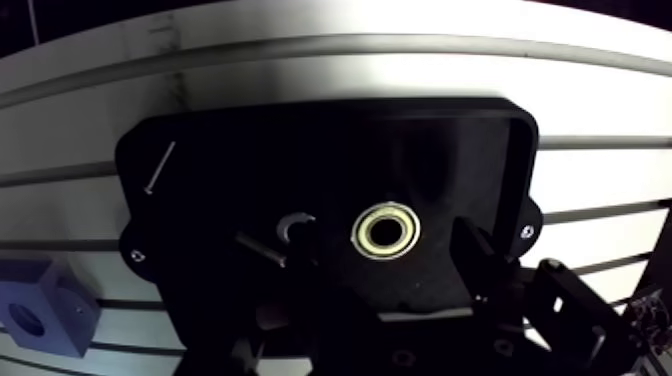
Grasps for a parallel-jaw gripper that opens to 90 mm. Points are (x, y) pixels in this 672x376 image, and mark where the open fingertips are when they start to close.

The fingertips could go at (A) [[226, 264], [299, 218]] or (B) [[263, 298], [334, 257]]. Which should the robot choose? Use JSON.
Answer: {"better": "A", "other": "misses"}

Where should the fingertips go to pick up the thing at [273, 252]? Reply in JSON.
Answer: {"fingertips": [[238, 258], [286, 226]]}

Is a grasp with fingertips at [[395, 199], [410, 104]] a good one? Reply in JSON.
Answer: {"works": false, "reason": "finger_hits_object"}

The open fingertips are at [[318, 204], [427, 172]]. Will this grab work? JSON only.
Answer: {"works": false, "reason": "slips"}

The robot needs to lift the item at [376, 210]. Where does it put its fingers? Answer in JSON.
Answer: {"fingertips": [[331, 236], [434, 205]]}

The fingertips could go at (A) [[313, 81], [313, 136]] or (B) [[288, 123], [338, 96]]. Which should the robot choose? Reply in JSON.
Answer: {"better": "A", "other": "slips"}

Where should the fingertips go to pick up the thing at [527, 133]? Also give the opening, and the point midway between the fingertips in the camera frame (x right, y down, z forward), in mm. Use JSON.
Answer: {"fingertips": [[261, 144], [280, 81]], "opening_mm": 31, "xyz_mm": [-22, -34, 166]}

